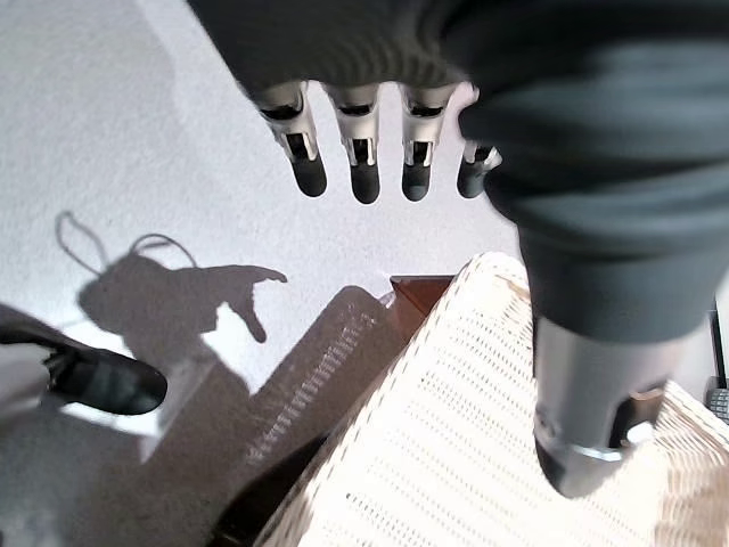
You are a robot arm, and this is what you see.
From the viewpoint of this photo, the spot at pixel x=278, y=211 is 0.549 metres away.
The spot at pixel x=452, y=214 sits 0.706 metres from the camera.
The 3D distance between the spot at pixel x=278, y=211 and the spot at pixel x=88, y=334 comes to 0.290 metres.
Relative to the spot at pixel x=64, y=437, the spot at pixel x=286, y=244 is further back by 0.139 metres.
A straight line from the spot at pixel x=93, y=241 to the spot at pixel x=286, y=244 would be 0.238 metres long.
